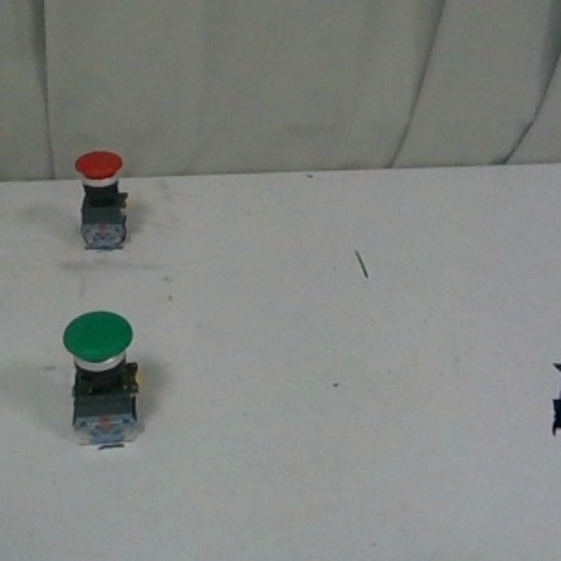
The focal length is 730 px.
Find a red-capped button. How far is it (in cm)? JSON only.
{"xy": [98, 164], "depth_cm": 58.4}
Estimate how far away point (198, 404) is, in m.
0.457
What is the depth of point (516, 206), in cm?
66.2
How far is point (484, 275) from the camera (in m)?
0.572
